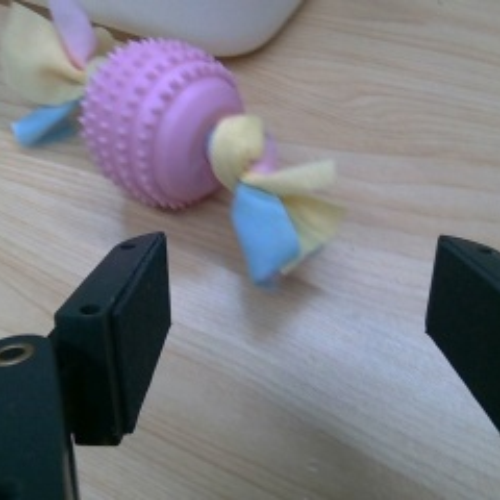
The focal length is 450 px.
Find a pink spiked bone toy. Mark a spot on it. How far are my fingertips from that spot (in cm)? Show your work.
Where the fingertips would meet: at (297, 276), depth ≈ 11.2 cm
Pink spiked bone toy: at (176, 140), depth ≈ 14.0 cm
Forward = object depth - fingertip depth = 14.0 - 11.2 = 2.8 cm
Right of the fingertips ≈ -3.5 cm
Down from the fingertips ≈ -4.0 cm
Total distance = √(forward² + right² + down²) = √(2.8² + (-3.5)² + (-4.0)²) = 6.0 cm
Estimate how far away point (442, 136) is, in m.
0.201
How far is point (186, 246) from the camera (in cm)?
17.2
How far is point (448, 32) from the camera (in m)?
0.243
